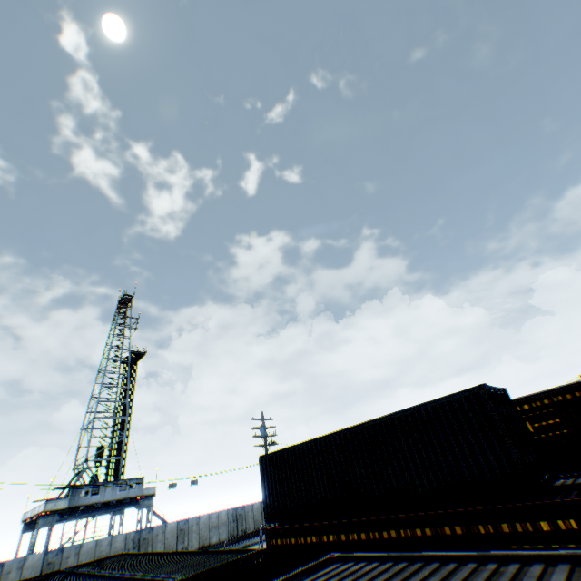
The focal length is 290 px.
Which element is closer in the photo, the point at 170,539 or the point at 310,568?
the point at 310,568

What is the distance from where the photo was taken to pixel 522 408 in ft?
48.0

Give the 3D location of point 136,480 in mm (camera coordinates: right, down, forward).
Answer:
(-17447, 21564, 32938)

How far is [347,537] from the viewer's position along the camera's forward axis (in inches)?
403

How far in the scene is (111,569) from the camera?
36.2 feet

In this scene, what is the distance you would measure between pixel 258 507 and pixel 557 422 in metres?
35.8

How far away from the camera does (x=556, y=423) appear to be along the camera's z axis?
13602 mm

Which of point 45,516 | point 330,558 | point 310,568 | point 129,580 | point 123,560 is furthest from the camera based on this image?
point 45,516

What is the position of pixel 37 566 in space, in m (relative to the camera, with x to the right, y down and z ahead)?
(-20.07, 21.87, 23.06)

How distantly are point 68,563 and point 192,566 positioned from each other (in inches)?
1038

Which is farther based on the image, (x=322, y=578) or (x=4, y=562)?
(x=4, y=562)

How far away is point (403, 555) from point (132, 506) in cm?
3898

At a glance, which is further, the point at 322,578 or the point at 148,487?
the point at 148,487

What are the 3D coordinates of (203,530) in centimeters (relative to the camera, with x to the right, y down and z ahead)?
(-948, 2626, 3177)

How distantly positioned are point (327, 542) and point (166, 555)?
6.67 m

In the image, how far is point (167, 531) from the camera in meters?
29.6

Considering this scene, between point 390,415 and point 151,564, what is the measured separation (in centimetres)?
1032

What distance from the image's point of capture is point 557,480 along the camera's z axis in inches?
405

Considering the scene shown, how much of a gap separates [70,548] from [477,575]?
3468 cm

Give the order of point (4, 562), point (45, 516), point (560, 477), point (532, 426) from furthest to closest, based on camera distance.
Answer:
point (45, 516) → point (4, 562) → point (532, 426) → point (560, 477)

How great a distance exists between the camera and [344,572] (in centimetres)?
529

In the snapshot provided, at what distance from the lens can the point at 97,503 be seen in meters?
30.0

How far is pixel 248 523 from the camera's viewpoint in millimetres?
35188
